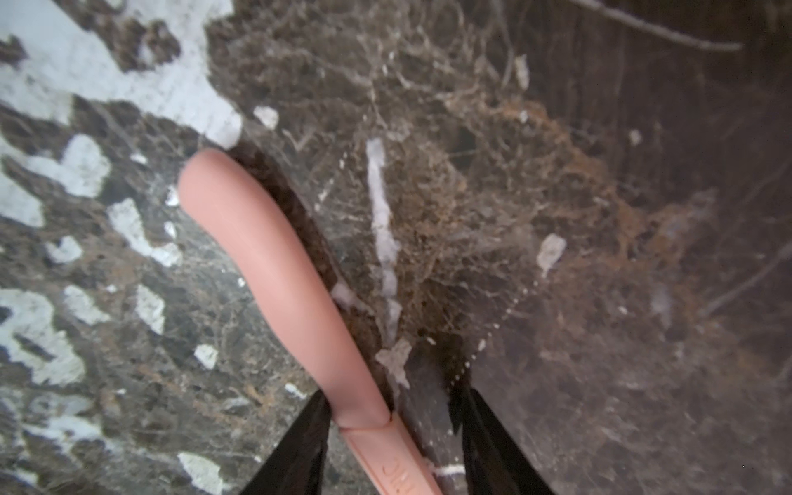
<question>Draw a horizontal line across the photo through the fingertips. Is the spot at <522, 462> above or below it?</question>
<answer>below</answer>
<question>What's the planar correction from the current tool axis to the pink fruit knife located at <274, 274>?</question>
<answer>left by 0.031 meters; up by 0.051 meters</answer>
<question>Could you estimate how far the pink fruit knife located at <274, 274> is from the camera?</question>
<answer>about 0.071 meters</answer>
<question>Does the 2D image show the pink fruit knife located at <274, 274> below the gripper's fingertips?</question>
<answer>no</answer>
